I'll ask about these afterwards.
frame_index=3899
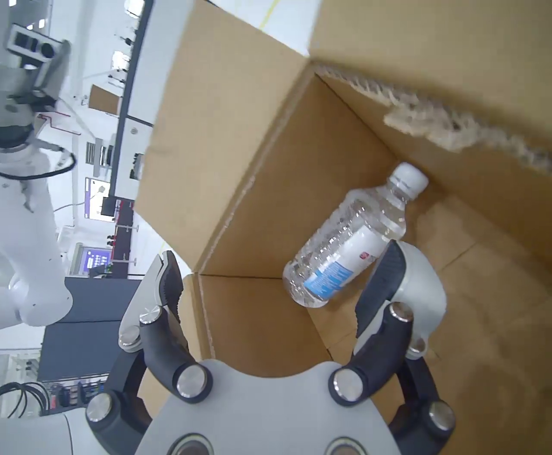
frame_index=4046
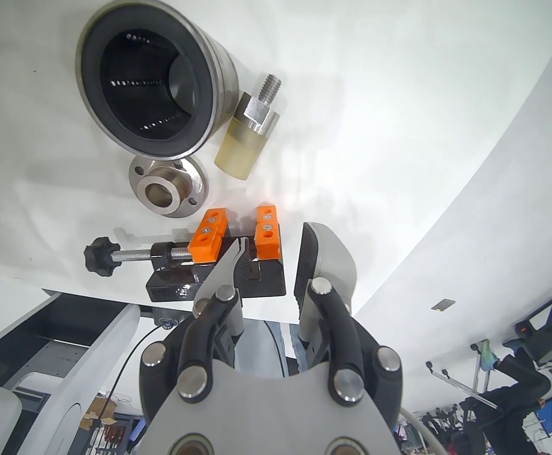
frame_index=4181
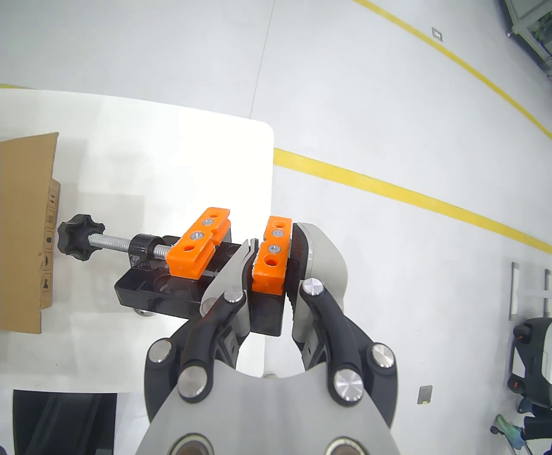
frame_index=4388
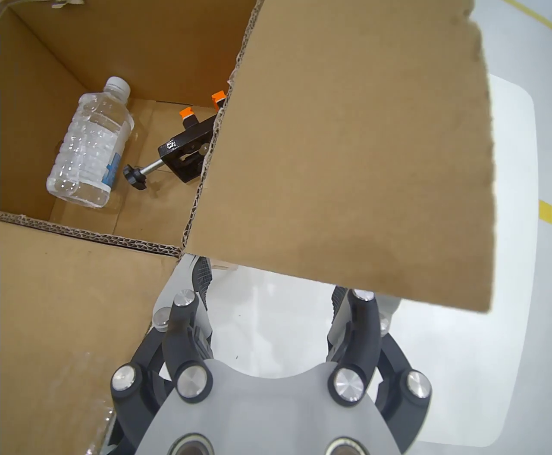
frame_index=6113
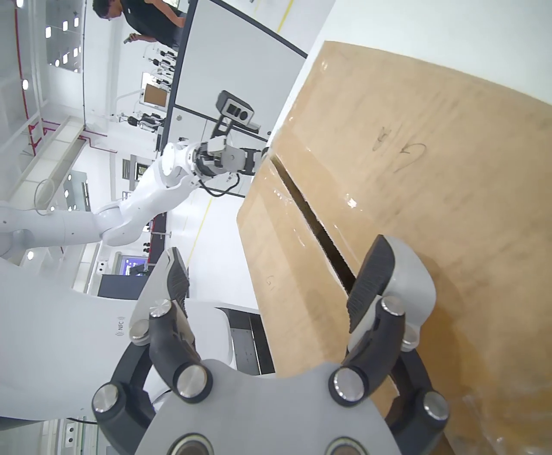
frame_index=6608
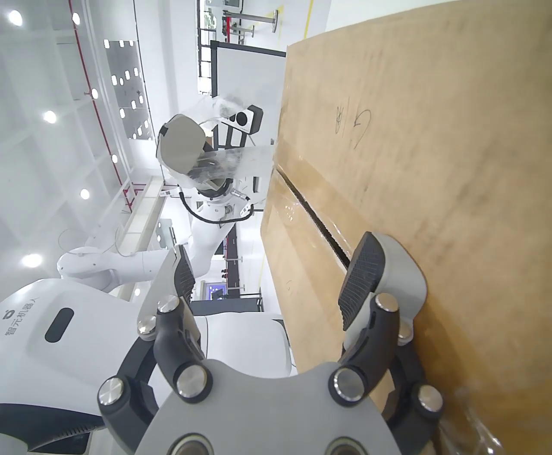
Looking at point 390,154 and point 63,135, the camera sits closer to point 390,154.
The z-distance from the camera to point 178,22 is 382.0 centimeters.
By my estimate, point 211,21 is 385.2 centimeters from the camera.
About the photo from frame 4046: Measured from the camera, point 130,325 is 53.0 centimeters away.
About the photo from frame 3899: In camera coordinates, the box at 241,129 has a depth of 17.8 centimeters.
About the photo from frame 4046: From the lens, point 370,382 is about 6.6 centimeters away.
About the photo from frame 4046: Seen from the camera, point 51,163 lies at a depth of 14.9 centimeters.
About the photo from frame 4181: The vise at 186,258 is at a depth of 10.7 centimeters.
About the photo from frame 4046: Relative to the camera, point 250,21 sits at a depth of 10.8 centimeters.
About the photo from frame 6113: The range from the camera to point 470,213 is 9.5 centimeters.
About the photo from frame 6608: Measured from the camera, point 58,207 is 354.1 centimeters away.
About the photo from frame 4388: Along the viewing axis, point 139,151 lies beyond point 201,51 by 9.7 centimeters.
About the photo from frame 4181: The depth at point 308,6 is 142.1 centimeters.
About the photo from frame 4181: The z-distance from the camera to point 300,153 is 120.1 centimeters.
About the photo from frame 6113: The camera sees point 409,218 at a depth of 11.9 centimeters.
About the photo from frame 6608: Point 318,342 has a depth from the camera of 17.1 centimeters.
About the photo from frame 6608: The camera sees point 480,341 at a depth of 6.2 centimeters.
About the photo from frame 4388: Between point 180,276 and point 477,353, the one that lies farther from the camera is point 477,353.
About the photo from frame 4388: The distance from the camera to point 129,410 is 6.0 centimeters.
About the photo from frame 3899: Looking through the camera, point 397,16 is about 7.8 centimeters away.
